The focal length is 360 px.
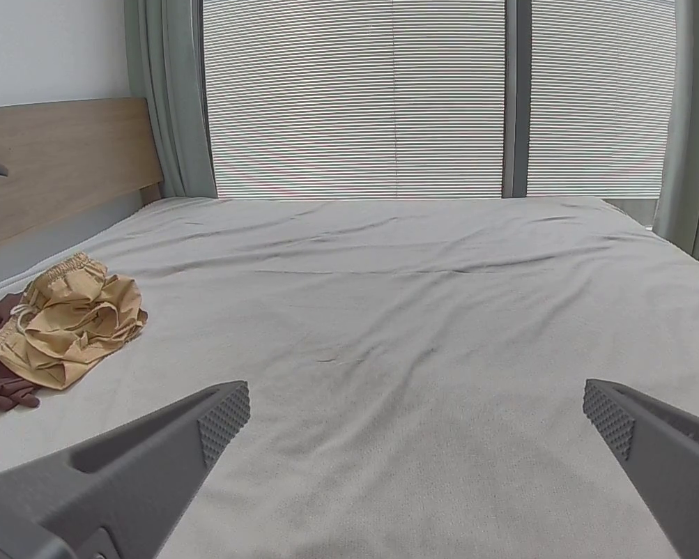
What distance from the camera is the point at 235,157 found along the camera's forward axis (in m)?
1.621

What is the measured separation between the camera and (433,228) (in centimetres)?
108.8

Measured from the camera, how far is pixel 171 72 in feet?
4.356

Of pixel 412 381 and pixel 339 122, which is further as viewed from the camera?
pixel 339 122

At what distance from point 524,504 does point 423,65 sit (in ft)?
4.967

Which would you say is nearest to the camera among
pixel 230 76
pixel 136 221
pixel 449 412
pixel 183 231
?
pixel 449 412

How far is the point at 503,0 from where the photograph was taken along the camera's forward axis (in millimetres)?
1122

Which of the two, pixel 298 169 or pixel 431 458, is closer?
pixel 431 458

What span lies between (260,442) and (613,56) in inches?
68.05

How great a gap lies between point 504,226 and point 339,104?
2.953ft

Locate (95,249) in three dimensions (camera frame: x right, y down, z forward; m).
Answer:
(-0.815, -0.060, 1.055)

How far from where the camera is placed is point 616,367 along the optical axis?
17.85 inches

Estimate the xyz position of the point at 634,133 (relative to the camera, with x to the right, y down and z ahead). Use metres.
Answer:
(1.224, -0.589, 1.156)

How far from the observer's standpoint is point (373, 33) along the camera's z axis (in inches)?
50.78

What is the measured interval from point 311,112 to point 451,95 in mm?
621

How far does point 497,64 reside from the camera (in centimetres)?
125.6

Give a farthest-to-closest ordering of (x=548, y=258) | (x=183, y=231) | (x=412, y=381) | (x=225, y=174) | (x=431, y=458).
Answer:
1. (x=225, y=174)
2. (x=183, y=231)
3. (x=548, y=258)
4. (x=412, y=381)
5. (x=431, y=458)

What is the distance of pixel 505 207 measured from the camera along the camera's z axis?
123.1 centimetres

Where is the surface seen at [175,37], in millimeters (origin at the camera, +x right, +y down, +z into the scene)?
(-784, -963, 1255)

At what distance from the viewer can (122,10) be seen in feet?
4.053

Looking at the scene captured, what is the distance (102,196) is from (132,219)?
0.148m

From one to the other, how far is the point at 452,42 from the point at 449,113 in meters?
0.311

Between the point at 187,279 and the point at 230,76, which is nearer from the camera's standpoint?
the point at 187,279
